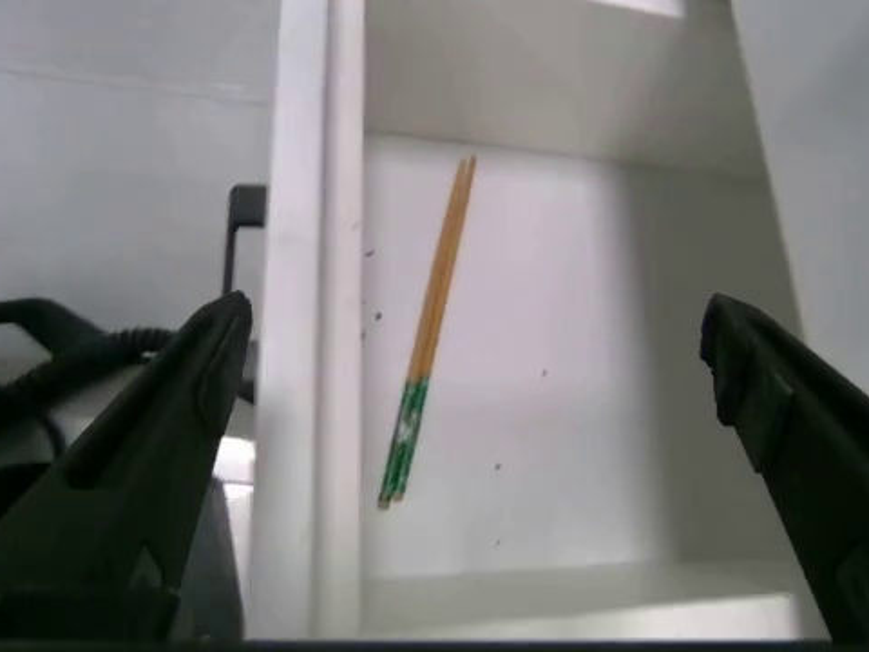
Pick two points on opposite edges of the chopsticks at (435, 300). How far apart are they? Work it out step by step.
Actual size: about 23.2 cm
Opposite edges: (388, 507), (468, 158)
Size in the image = sqrt((468 - 388)^2 + (507 - 158)^2) = 358 px
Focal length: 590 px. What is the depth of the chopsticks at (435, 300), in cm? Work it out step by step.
Distance = focal length * actual size / size in the image = 590 * 23.2 / 358 = 38.2 cm
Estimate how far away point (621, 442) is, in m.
0.367
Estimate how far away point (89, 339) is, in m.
0.468
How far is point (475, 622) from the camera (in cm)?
21.7
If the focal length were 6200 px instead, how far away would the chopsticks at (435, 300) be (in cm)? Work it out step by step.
Distance = focal length * actual size / size in the image = 6200 * 23.2 / 358 = 401.8 cm
